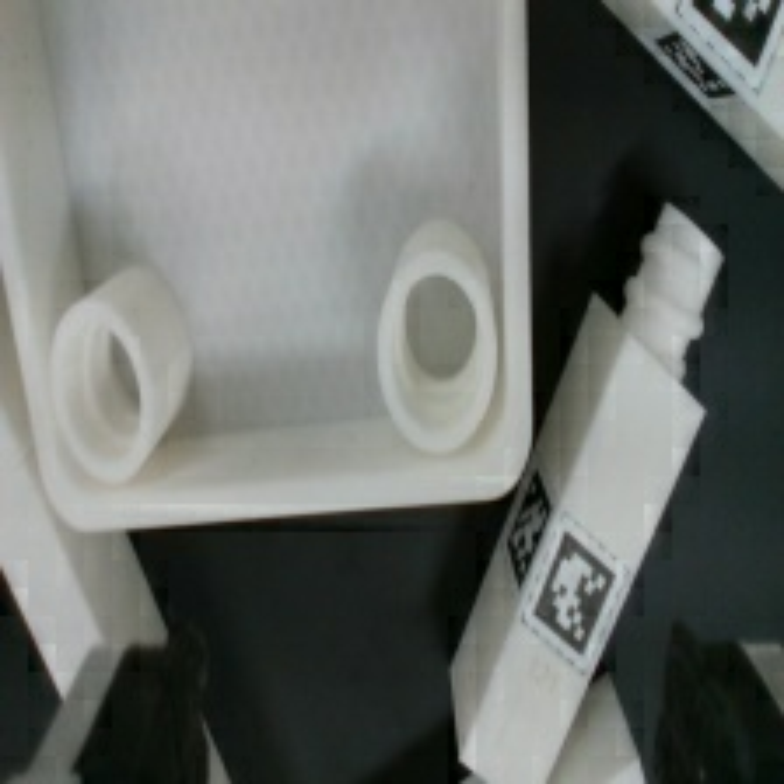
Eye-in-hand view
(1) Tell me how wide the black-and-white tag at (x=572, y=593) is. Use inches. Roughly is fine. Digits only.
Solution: 1
